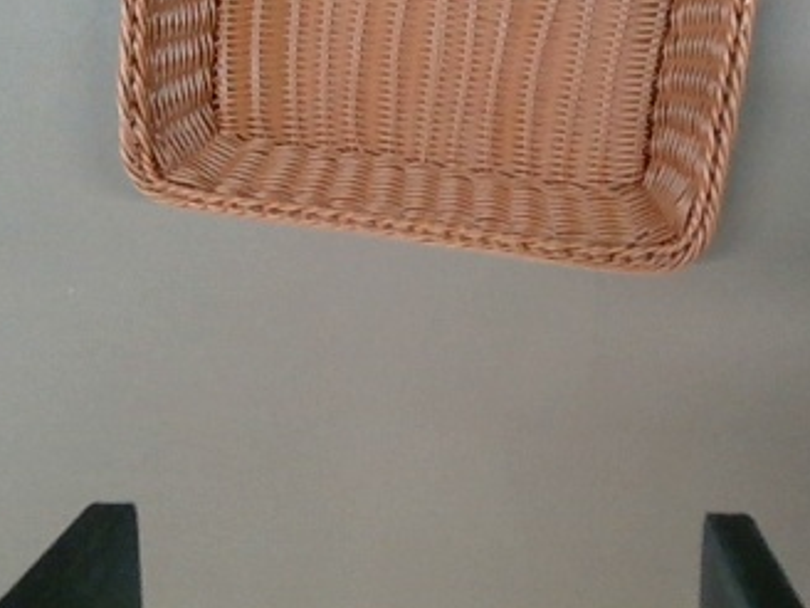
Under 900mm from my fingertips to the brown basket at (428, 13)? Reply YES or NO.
YES
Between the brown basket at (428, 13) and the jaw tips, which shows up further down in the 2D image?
the jaw tips
